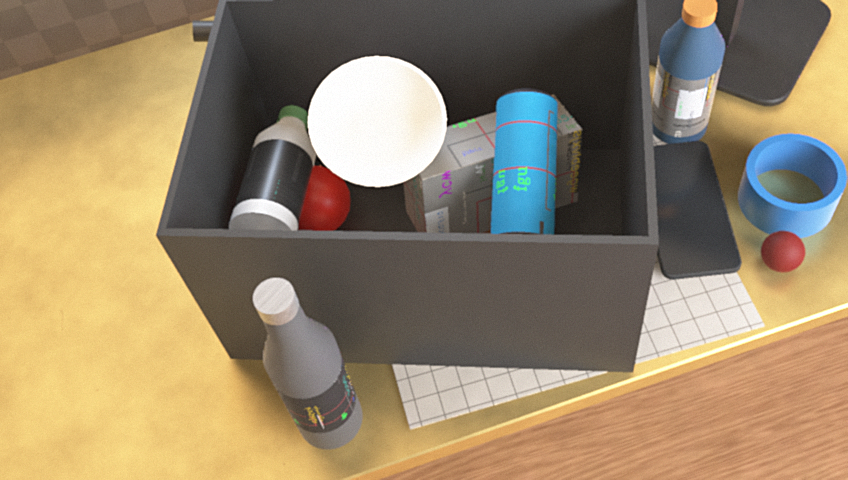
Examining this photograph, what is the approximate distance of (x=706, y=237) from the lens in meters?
0.950

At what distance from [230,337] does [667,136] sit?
1.603ft

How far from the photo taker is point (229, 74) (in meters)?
0.900

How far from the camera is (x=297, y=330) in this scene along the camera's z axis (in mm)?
727

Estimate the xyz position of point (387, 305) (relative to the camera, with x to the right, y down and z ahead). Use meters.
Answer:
(-0.031, 0.055, 0.819)

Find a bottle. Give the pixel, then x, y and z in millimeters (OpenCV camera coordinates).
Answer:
(307,368), at (-90, 99, 756)

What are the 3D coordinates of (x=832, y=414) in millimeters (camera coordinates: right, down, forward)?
(724, 309, 1729)

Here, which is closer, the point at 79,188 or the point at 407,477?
the point at 79,188

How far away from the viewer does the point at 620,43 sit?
0.891 metres

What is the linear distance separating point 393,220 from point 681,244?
0.288 metres

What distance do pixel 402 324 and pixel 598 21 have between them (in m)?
0.321

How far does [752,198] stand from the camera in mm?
940

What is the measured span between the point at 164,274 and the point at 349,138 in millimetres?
275

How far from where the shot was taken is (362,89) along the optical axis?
0.864 m

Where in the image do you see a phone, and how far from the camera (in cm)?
[692, 214], 96.5 cm

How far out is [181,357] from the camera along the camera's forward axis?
946 millimetres

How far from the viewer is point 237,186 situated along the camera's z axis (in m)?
0.929

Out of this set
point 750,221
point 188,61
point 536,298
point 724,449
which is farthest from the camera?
point 724,449
